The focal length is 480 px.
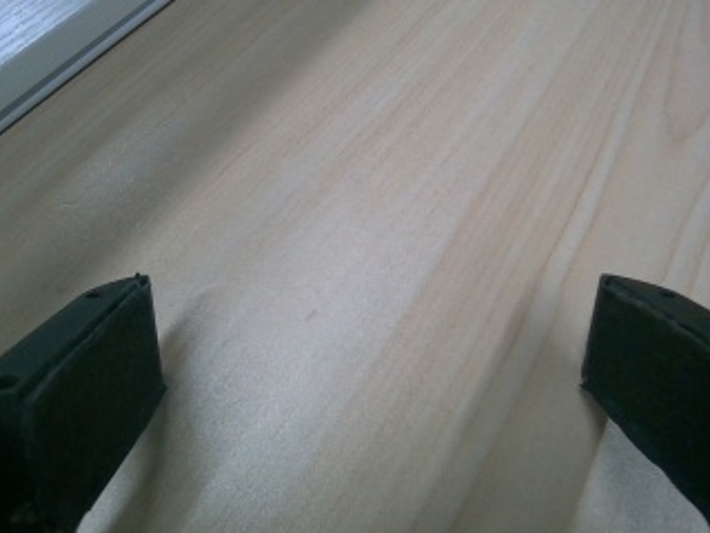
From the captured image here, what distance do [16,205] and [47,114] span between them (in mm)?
31

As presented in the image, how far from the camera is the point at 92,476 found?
64 mm

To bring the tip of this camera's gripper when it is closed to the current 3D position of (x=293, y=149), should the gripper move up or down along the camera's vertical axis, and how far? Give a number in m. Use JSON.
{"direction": "up", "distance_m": 0.038}

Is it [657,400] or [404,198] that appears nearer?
[657,400]

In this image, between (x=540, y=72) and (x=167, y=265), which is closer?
(x=167, y=265)

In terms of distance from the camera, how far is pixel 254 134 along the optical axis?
5.07 inches

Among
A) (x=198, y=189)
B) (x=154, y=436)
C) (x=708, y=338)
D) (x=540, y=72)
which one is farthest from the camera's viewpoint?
(x=540, y=72)

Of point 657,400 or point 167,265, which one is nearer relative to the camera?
point 657,400

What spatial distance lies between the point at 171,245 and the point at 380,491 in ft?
0.231

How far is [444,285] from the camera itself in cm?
11.1

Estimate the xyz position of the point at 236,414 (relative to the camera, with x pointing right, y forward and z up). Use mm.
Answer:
(-24, 95, -29)

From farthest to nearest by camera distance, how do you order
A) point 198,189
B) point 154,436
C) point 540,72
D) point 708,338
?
point 540,72
point 198,189
point 154,436
point 708,338

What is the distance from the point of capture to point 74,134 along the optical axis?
12.5 centimetres

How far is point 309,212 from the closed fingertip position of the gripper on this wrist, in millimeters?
25

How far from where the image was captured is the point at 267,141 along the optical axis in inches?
5.04

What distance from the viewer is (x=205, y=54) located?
0.467 ft

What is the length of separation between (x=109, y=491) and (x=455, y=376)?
7.1cm

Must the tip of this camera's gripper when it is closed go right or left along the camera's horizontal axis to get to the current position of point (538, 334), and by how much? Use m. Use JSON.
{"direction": "right", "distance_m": 0.037}

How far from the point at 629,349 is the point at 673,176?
2.96 inches

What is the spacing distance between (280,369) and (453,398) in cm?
3.6

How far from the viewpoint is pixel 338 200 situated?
120mm

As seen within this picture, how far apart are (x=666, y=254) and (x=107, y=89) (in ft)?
0.503

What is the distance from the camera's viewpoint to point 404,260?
0.114m

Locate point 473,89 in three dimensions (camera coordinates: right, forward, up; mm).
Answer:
(34, 141, 51)

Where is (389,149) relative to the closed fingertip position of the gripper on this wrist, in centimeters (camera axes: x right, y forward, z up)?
(0.7, 1.5, 3.9)

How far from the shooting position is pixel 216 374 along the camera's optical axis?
9.8cm

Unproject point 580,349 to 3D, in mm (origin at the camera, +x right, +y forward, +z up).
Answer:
(48, 106, -18)
